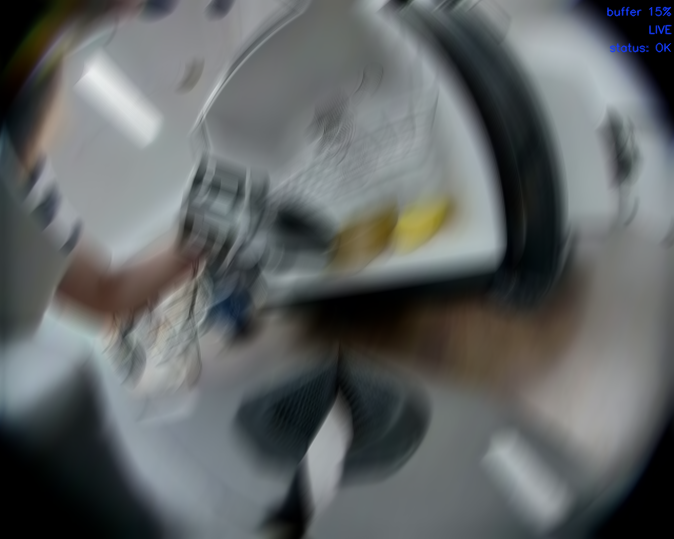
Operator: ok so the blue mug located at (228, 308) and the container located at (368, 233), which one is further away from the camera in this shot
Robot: The blue mug
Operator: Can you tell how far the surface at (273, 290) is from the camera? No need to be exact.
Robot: 31 centimeters
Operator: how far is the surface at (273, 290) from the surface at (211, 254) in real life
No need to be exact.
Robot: 17 centimeters
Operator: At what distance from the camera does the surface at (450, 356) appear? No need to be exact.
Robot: 11 centimeters
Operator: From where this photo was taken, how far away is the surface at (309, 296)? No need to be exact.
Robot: 25 centimeters
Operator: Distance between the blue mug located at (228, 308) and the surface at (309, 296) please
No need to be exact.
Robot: 19 centimeters
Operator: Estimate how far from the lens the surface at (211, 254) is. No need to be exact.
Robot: 14 centimeters
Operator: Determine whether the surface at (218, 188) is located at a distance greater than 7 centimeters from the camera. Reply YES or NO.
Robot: YES
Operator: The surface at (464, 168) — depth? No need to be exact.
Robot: 13 centimeters
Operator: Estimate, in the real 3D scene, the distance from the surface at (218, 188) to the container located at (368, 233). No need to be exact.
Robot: 19 centimeters
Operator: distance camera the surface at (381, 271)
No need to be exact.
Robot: 19 centimeters
